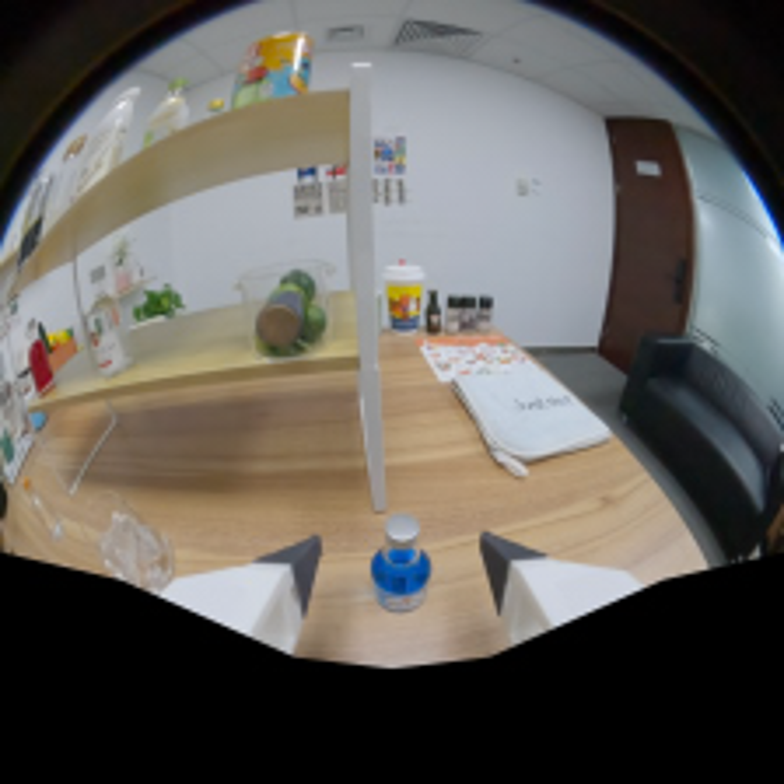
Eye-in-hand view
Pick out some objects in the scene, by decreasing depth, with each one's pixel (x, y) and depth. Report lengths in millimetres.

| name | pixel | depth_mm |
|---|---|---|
| green potted plant | [166, 302] | 1099 |
| clear glass bottle | [453, 323] | 661 |
| clear glass bottle | [484, 313] | 657 |
| wooden shelf | [197, 348] | 215 |
| green avocado | [313, 330] | 188 |
| green avocado | [295, 278] | 171 |
| clear plastic container | [288, 309] | 168 |
| blue liquid bottle | [400, 572] | 163 |

